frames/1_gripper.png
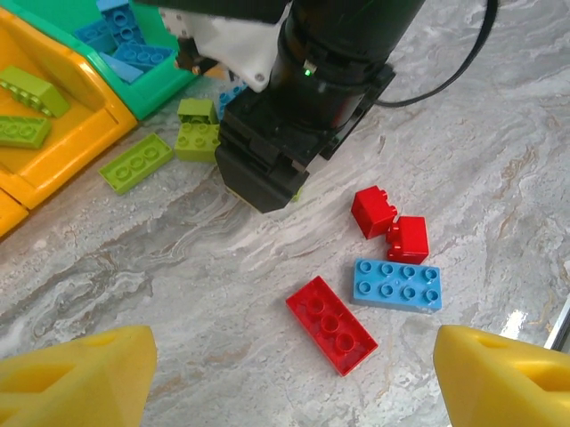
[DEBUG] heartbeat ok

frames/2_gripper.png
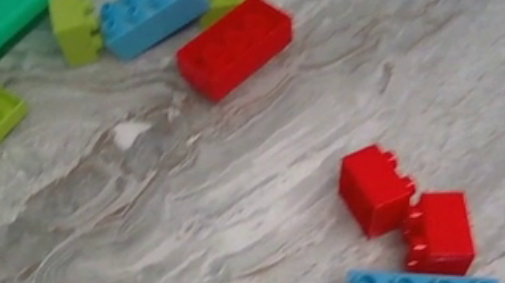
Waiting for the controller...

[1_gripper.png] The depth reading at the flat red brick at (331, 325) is 24.8 cm.
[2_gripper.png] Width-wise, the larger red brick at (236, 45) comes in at 3.7 cm.
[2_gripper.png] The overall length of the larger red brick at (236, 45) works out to 6.8 cm.
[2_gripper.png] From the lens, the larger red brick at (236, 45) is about 35.1 cm away.
